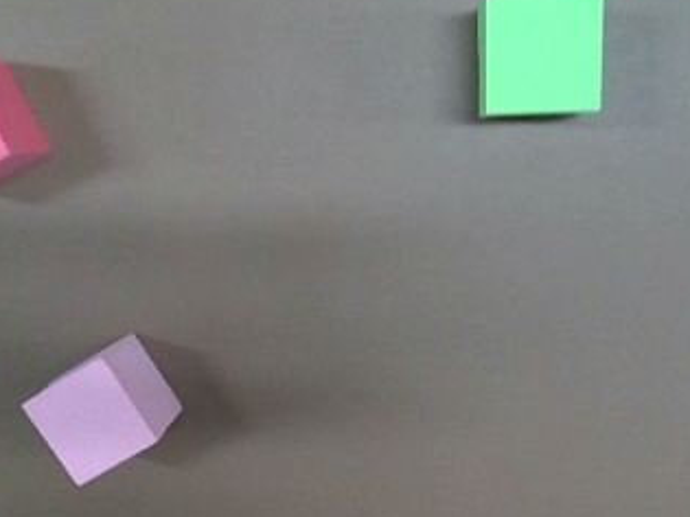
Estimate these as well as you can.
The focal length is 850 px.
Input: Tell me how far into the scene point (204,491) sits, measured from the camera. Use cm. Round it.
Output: 56cm
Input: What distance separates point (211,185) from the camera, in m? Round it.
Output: 0.53m
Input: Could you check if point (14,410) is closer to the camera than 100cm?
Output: yes
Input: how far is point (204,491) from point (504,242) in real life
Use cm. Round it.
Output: 26cm
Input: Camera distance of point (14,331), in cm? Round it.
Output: 56cm
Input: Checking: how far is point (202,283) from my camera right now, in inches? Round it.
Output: 21in
